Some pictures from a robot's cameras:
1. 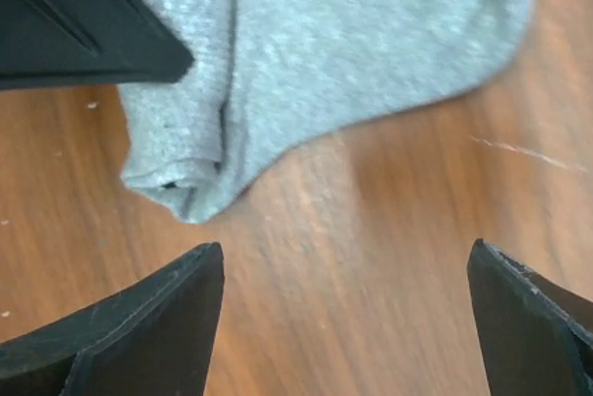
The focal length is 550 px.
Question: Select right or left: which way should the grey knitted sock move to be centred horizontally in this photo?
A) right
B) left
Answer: B)

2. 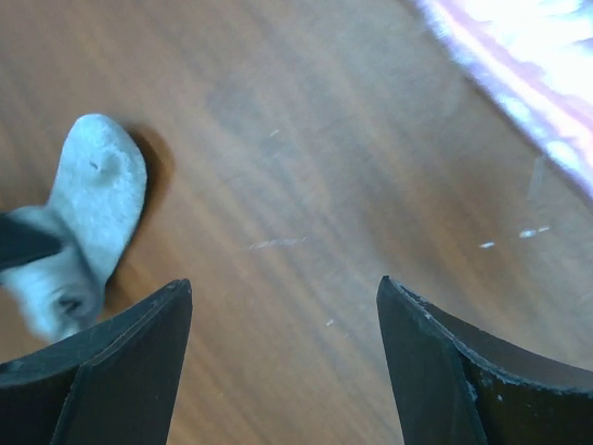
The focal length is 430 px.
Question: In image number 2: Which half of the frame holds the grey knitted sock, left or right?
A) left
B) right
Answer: A)

